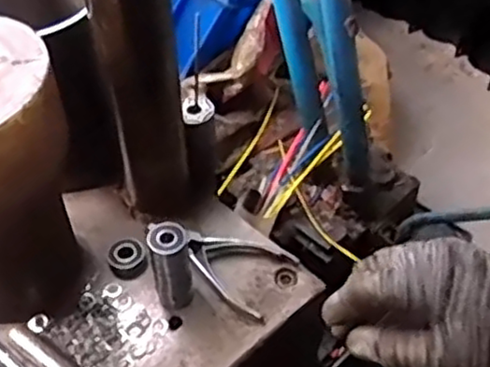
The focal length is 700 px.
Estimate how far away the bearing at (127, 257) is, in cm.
62.6
